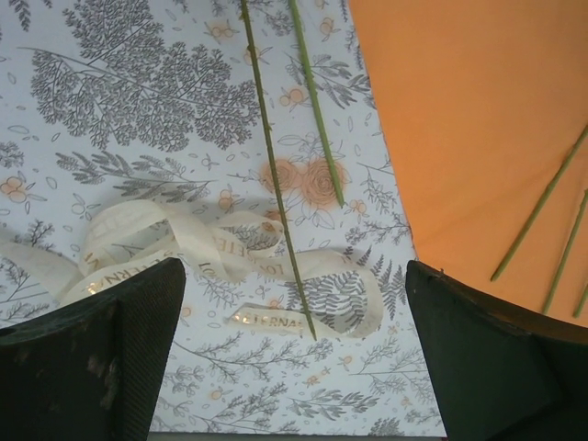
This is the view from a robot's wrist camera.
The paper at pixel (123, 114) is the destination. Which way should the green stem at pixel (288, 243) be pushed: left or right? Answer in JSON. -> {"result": "left"}
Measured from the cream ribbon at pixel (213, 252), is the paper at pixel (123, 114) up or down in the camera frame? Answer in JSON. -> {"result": "up"}
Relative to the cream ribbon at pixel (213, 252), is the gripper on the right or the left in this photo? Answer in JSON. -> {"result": "right"}
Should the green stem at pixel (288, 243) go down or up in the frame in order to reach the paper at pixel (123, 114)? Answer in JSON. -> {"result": "up"}
